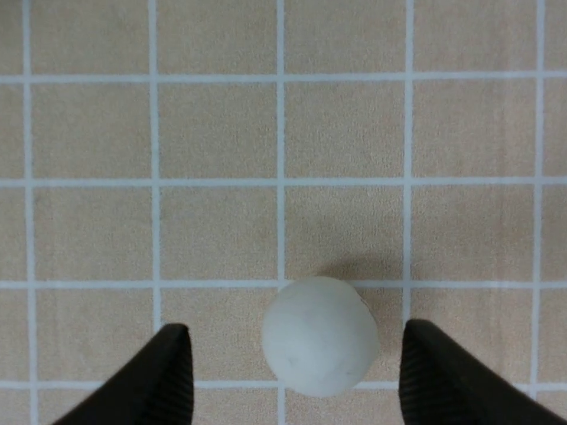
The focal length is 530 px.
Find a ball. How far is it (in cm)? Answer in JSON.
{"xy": [320, 337], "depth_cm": 16.9}
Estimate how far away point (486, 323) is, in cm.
21.0
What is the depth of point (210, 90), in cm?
20.7
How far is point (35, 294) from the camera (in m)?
0.210
